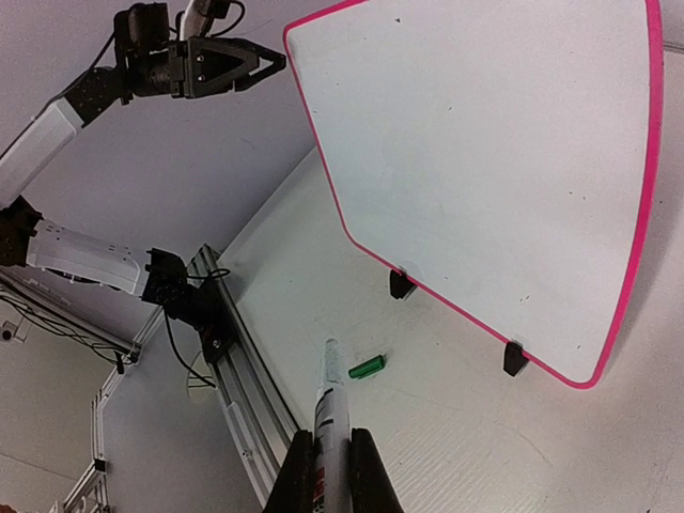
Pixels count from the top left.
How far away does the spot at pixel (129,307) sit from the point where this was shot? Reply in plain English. From where the picture was taken, the spot at pixel (129,307) is about 749 mm away.
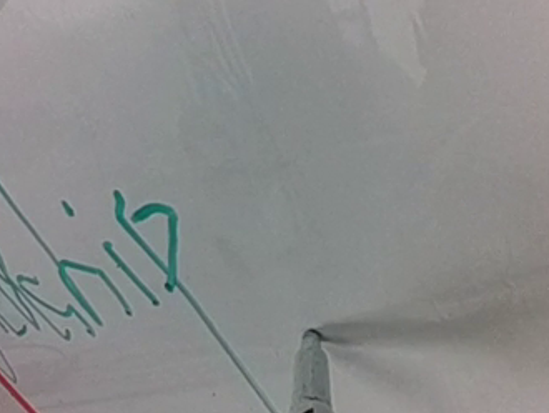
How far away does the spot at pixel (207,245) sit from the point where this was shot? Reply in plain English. From where the picture was taken, the spot at pixel (207,245) is about 139 mm away.
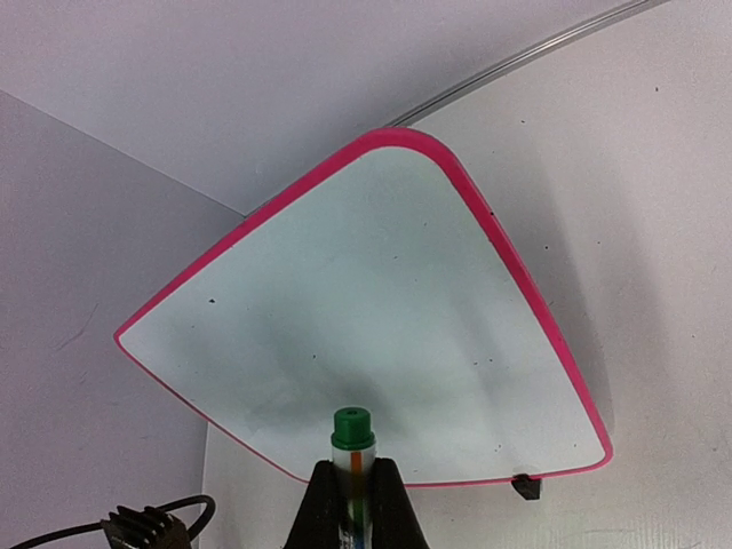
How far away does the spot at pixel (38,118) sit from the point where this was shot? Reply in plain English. From where the picture was taken, the spot at pixel (38,118) is about 572 mm away.
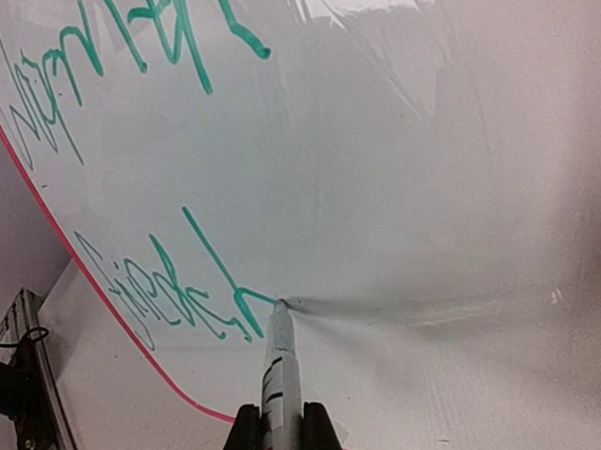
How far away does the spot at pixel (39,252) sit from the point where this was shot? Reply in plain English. From where the picture was taken, the spot at pixel (39,252) is about 551 mm away.
